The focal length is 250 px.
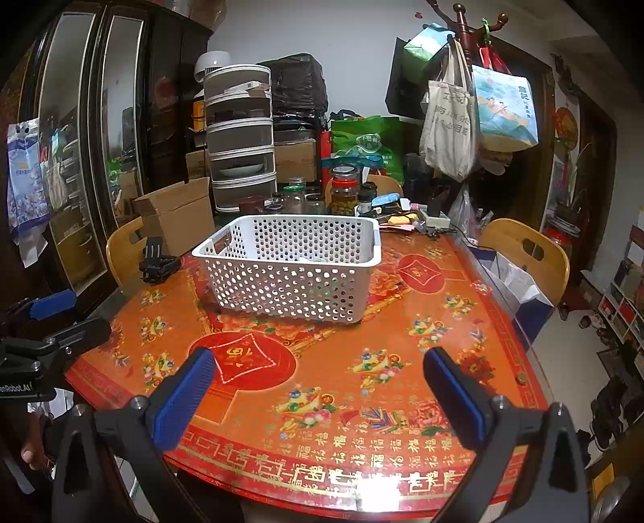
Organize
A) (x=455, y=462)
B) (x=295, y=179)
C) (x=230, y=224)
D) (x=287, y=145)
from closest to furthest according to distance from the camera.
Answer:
(x=455, y=462)
(x=230, y=224)
(x=295, y=179)
(x=287, y=145)

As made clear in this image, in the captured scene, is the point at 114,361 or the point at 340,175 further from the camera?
the point at 340,175

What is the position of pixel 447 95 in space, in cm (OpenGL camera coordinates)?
(51.0, 71.9, -69.4)

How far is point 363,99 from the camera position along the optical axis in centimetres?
129.8

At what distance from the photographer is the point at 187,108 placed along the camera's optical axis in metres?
0.93

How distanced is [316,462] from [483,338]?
0.34m

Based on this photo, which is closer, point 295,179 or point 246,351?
point 246,351

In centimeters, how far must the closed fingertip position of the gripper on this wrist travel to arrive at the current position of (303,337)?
27.5

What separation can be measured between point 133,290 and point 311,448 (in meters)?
0.57

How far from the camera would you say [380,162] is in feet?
3.83

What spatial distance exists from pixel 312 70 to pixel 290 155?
1.548ft

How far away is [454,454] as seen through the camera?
0.677 ft

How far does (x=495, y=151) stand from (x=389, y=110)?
1.697 feet

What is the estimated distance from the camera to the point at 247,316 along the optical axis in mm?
441

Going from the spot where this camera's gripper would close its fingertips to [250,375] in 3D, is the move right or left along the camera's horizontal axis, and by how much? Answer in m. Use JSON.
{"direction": "left", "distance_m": 0.102}

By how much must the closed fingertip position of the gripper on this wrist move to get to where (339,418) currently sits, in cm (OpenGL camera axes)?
(2.3, -14.2, -14.3)

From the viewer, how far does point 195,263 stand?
0.62 metres

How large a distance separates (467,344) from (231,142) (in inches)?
33.43

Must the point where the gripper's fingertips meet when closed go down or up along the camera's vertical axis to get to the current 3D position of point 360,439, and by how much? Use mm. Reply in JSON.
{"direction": "down", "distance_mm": 159}

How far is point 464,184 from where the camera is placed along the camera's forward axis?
0.90 m

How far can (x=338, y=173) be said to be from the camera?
0.79 meters

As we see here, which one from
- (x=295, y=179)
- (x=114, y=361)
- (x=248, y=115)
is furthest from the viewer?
(x=295, y=179)

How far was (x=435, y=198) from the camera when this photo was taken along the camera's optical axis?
790mm

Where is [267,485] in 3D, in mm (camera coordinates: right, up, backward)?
(-58, -230, -194)

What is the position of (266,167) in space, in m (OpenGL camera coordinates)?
(-0.190, 0.382, -0.803)

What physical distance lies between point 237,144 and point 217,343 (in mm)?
643
